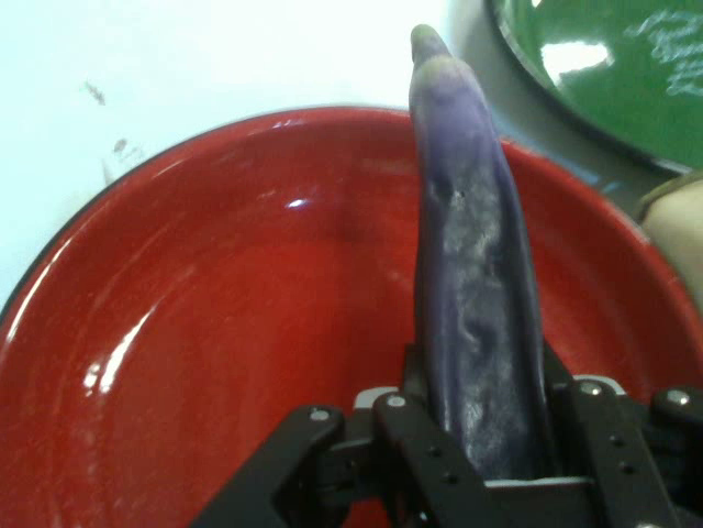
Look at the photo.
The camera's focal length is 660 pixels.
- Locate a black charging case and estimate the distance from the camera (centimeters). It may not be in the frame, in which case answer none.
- none
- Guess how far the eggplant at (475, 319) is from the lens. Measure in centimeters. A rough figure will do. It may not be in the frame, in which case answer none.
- 16 cm
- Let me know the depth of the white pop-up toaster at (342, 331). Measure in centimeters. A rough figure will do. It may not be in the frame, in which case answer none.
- none
